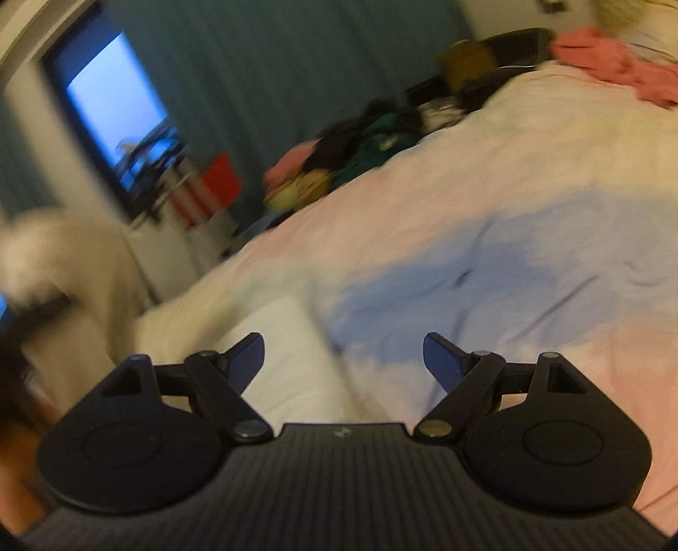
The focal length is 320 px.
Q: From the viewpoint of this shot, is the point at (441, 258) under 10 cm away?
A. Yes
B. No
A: B. No
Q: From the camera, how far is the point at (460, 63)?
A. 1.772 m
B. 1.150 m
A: B. 1.150 m
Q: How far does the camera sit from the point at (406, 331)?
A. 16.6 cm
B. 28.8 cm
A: B. 28.8 cm
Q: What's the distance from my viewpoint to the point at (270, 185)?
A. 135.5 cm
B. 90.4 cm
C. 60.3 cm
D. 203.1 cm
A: A. 135.5 cm
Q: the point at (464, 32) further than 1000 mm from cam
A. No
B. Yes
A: B. Yes
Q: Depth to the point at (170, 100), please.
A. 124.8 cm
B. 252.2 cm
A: A. 124.8 cm
